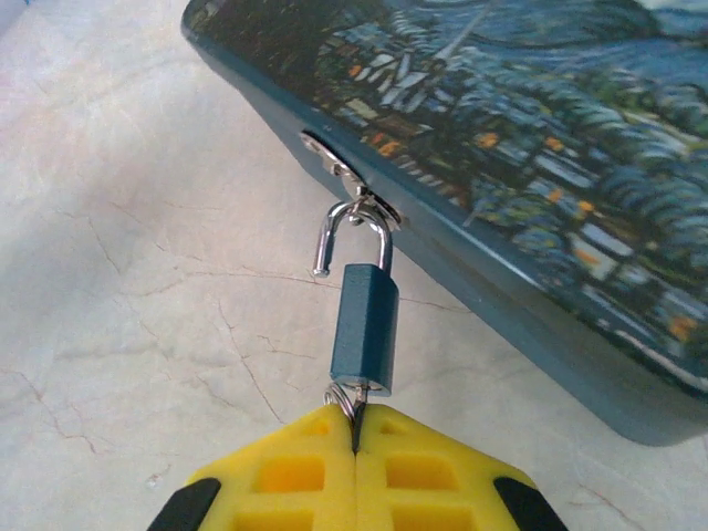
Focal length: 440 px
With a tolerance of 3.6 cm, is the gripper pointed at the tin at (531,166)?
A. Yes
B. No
B

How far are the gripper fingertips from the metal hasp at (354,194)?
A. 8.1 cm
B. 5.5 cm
B

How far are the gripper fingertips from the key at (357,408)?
0.9 cm

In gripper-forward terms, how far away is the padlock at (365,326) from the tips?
0.7 cm

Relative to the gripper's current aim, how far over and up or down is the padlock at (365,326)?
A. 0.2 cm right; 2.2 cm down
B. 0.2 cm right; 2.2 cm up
B

